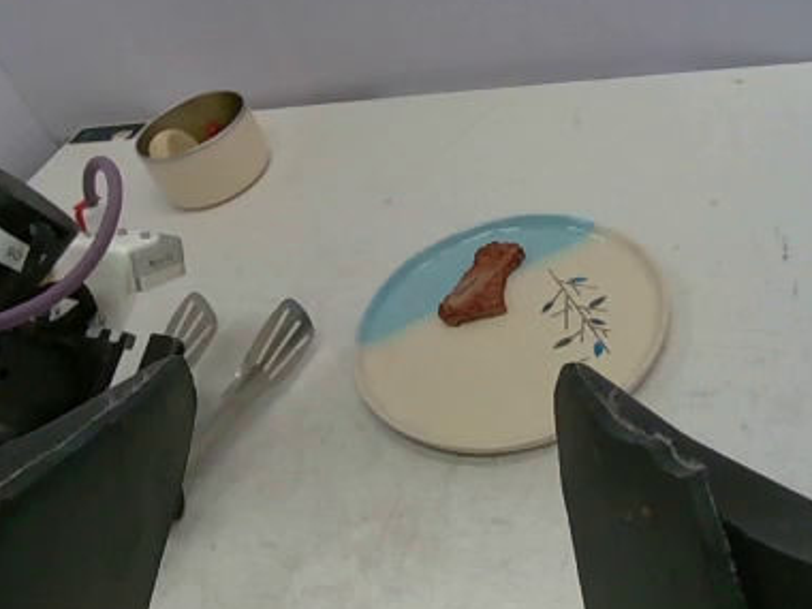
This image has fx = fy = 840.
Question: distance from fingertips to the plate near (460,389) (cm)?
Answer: roughly 37.8 cm

